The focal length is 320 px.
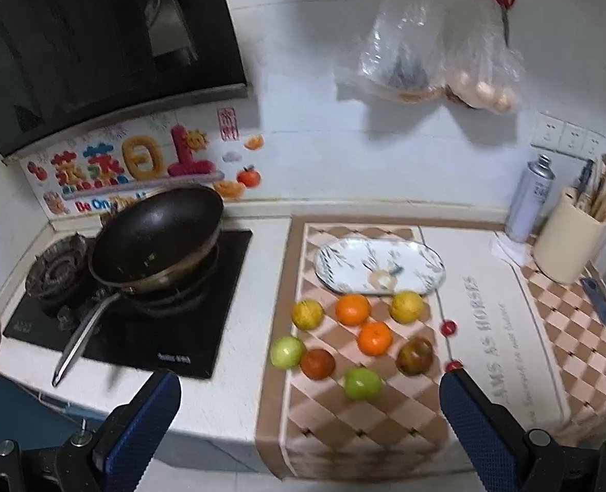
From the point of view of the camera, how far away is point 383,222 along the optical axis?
78.4 cm

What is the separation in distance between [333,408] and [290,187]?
0.527 meters

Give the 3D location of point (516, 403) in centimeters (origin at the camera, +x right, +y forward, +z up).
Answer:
(37.2, 40.3, -26.3)

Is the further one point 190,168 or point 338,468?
point 190,168

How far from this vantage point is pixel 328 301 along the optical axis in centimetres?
60.9

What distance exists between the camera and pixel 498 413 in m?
0.072

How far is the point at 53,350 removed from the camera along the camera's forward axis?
1.747 ft

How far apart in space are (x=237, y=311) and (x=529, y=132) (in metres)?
0.793

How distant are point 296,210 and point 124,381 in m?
0.569

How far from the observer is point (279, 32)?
520mm

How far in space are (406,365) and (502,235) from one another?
0.506 meters

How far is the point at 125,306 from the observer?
0.618m

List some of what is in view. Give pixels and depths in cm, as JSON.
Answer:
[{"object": "empty oval plate", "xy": [378, 265], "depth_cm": 66.4}, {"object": "red fruit", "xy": [317, 363], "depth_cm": 46.8}, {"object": "checked mat", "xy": [358, 423], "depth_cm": 42.3}, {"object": "black wok", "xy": [157, 234], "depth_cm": 68.7}]

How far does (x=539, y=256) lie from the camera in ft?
2.064

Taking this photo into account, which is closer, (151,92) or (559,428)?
(559,428)

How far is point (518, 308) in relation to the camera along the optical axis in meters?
0.553

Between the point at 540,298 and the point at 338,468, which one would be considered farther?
the point at 540,298

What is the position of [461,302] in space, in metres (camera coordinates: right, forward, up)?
(0.324, 0.580, -0.110)
